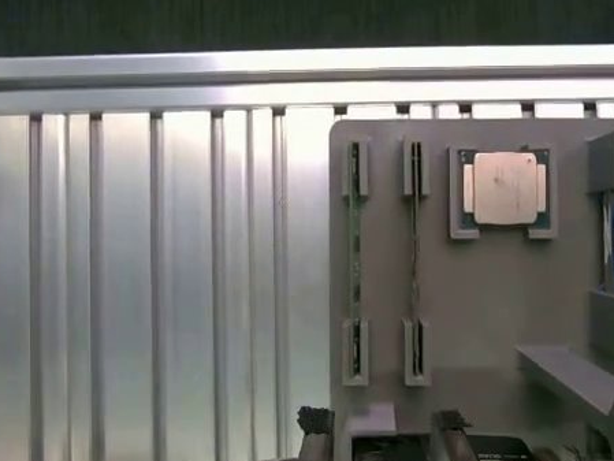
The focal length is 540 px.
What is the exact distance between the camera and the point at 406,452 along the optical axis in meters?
0.28

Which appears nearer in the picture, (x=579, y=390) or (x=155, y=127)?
(x=579, y=390)

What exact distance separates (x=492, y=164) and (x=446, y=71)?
7.2 centimetres

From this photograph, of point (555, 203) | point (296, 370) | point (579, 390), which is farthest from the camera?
point (296, 370)

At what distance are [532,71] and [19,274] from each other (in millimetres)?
355

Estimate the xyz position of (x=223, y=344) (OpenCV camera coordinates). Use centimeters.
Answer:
(-5.2, 7.2, 34.8)

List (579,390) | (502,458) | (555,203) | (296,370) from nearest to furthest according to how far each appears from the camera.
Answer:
1. (579,390)
2. (502,458)
3. (555,203)
4. (296,370)

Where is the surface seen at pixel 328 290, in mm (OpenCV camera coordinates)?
(14, 38, 339)

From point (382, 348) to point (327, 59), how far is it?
18.6 centimetres

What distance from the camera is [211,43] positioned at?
1.22 metres

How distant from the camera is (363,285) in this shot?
1.088 feet

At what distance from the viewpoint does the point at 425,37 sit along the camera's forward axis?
3.878 ft

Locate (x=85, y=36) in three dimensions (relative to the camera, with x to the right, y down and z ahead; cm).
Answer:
(-49.4, -43.6, 124.3)

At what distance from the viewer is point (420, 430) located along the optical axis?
0.32 meters

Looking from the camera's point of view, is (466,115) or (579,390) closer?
(579,390)

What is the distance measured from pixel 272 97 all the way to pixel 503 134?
14.8 cm

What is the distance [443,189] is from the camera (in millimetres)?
327

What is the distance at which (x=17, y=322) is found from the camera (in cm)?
36.1

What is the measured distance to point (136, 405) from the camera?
35.2 centimetres

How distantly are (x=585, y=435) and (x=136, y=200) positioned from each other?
0.32 m

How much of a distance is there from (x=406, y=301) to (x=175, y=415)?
16.3 cm

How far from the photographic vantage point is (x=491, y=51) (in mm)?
334
